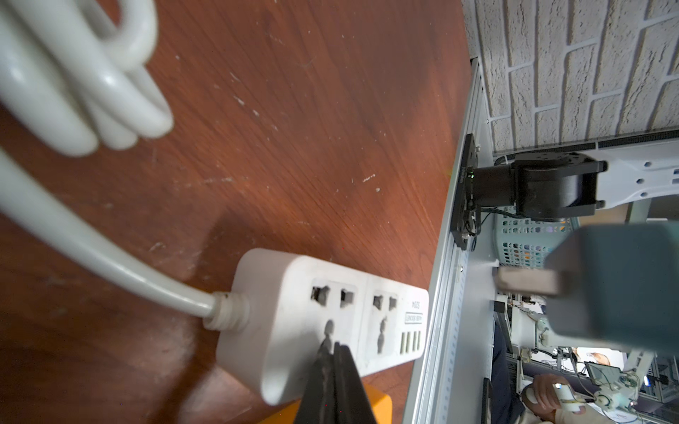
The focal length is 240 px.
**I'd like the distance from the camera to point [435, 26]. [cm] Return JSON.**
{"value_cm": 29.0}

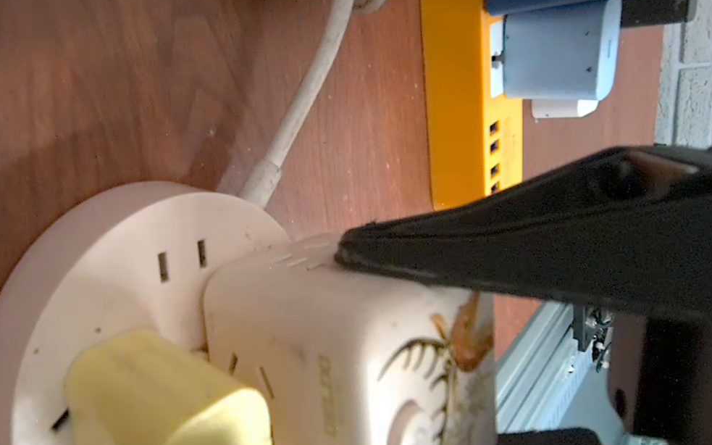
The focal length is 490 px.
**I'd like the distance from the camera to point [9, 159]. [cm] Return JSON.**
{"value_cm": 10.4}

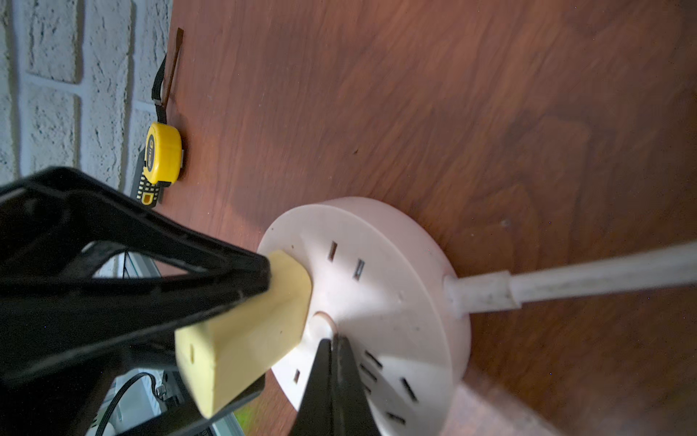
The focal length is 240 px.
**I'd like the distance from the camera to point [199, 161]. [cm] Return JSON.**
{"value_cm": 22.8}

